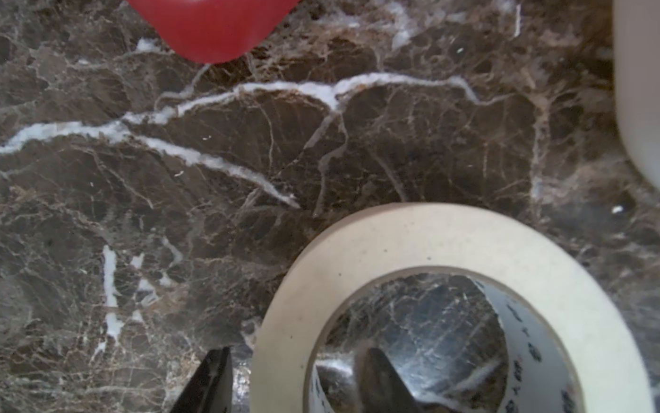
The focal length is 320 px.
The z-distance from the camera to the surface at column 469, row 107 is 14 centimeters.
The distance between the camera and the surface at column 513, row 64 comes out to 14 centimeters.
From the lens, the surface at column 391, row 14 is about 14 centimeters away.
